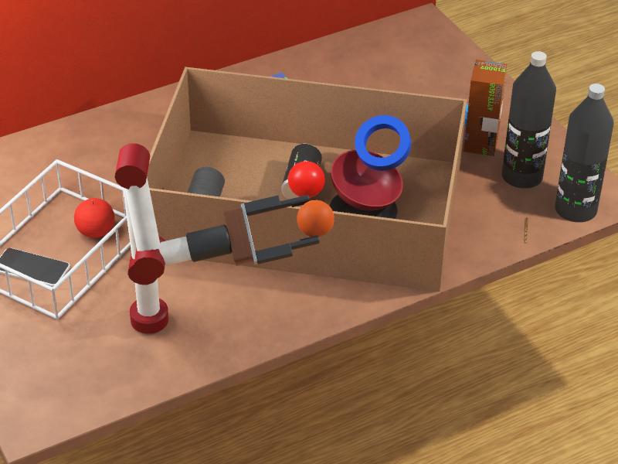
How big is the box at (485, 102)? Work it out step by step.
True span ~ 20.5 cm
Endpoints: (479, 153), (490, 62)
Apparent span = sqrt((490 - 479)**2 + (153 - 62)**2) = 92 px
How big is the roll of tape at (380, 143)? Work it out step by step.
True span ~ 11.1 cm
Endpoints: (358, 153), (408, 132)
Apparent span = sqrt((408 - 358)**2 + (153 - 132)**2) = 54 px
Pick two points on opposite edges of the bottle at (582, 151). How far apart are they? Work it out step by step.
True span ~ 8.7 cm
Endpoints: (564, 148), (607, 156)
Apparent span = sqrt((607 - 564)**2 + (156 - 148)**2) = 44 px
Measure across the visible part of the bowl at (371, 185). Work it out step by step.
True span ~ 14.8 cm
Endpoints: (332, 168), (397, 197)
Apparent span = sqrt((397 - 332)**2 + (197 - 168)**2) = 71 px
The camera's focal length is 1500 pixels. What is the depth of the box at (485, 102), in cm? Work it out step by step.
Distance = focal length * true span / apparent span = 1500 * 20.5 / 92 = 334.2 cm
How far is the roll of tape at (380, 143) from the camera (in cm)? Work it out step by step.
Distance = focal length * true span / apparent span = 1500 * 11.1 / 54 = 308.3 cm
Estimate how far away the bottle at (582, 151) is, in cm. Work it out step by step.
Distance = focal length * true span / apparent span = 1500 * 8.7 / 44 = 296.6 cm
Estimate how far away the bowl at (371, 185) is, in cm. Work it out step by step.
Distance = focal length * true span / apparent span = 1500 * 14.8 / 71 = 312.7 cm
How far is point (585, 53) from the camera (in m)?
4.599
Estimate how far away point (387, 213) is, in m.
3.085
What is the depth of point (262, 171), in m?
3.195
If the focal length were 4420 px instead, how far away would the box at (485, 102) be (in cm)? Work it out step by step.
Distance = focal length * true span / apparent span = 4420 * 20.5 / 92 = 984.9 cm
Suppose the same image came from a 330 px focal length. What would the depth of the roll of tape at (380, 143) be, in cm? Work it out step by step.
Distance = focal length * true span / apparent span = 330 * 11.1 / 54 = 67.8 cm
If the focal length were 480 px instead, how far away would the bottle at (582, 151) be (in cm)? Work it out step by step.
Distance = focal length * true span / apparent span = 480 * 8.7 / 44 = 94.9 cm
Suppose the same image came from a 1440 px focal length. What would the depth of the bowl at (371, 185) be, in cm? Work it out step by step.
Distance = focal length * true span / apparent span = 1440 * 14.8 / 71 = 300.2 cm
